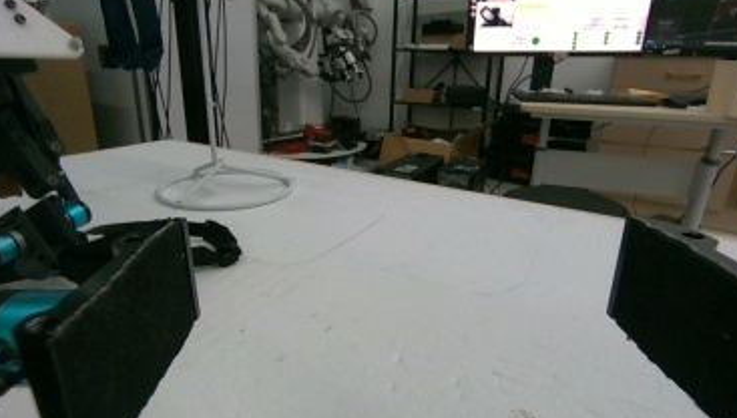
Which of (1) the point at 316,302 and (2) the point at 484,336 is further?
(1) the point at 316,302

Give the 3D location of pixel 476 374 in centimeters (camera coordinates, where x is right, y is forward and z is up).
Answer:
(4.9, 19.7, -7.5)

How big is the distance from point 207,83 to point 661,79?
2.348 metres

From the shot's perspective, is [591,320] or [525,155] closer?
[591,320]

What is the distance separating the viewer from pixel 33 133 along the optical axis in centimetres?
23.9

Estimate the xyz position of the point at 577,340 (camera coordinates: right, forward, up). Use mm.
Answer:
(106, 224, -67)

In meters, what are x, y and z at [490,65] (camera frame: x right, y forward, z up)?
(0.804, 2.907, 0.945)

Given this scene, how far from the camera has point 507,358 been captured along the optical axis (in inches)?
8.24

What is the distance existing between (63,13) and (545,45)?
2085 mm

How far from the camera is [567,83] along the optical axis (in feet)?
9.144

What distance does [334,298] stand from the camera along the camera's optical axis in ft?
0.840

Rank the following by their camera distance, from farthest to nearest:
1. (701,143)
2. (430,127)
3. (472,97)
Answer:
(430,127), (472,97), (701,143)

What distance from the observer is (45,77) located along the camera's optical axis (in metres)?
1.604

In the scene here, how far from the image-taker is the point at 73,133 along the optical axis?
1735mm

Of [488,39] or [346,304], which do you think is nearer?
[346,304]

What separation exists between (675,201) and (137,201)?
232.3cm

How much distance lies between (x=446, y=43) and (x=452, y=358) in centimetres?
312.4

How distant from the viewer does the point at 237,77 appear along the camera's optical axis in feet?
6.771

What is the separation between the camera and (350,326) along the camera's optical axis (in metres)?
0.229

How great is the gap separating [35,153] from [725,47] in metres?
1.900

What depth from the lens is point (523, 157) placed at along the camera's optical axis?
2776mm

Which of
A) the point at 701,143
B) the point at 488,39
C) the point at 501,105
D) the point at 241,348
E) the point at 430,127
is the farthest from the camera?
the point at 430,127

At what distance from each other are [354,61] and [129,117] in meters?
1.539
